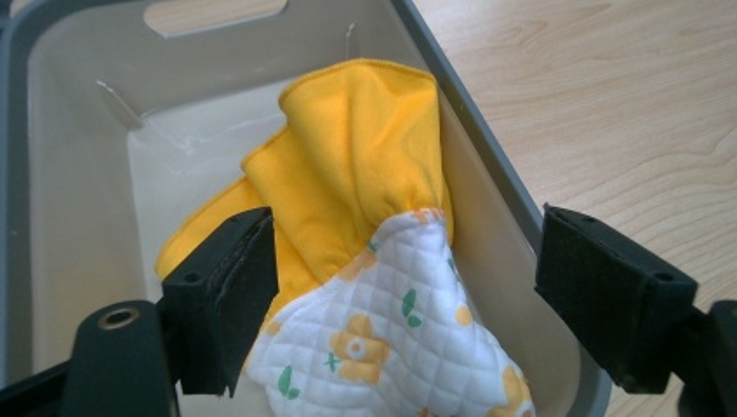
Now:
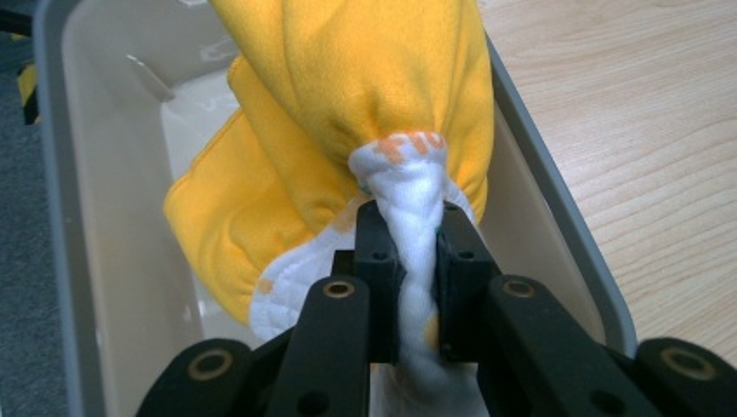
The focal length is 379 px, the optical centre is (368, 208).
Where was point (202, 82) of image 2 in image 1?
[173, 113]
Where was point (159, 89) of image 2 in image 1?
[127, 117]
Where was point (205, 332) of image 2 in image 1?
hidden
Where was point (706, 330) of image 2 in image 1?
hidden
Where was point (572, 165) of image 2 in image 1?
[534, 194]
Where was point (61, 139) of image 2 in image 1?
[16, 152]
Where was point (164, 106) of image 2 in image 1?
[131, 135]
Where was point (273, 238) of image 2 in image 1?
moved
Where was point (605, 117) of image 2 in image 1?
[561, 151]
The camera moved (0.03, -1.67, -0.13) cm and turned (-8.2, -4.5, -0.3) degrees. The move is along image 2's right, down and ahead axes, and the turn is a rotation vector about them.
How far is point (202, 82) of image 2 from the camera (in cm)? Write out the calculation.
Same point in image 1: (173, 113)
Lens distortion: small
Corrected for the turn = (173, 113) rotated by (8.2, 4.5, 0.3) degrees = (202, 57)
Disparity in y = 57 − 82 = -25 px
Pixels from centre = 57 − 208 = -151 px
Depth = (focal length × move down − pixels from centre × move ahead) ÷ disparity = (379 × (-1.67) − (-151) × (-0.13)) ÷ (-25) = (-632.93 − 19.63) ÷ (-25) = -652.56 ÷ (-25) = 26.1 cm
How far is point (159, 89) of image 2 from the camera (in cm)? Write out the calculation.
Same point in image 1: (127, 117)
Lens distortion: small
Corrected for the turn = (127, 117) rotated by (8.2, 4.5, 0.3) degrees = (158, 62)
Disparity in y = 62 − 89 = -27 px
Pixels from centre = 62 − 208 = -146 px
Depth = (focal length × move down − pixels from centre × move ahead) ÷ disparity = (379 × (-1.67) − (-146) × (-0.13)) ÷ (-27) = (-632.93 − 18.98) ÷ (-27) = -651.91 ÷ (-27) = 24.1 cm
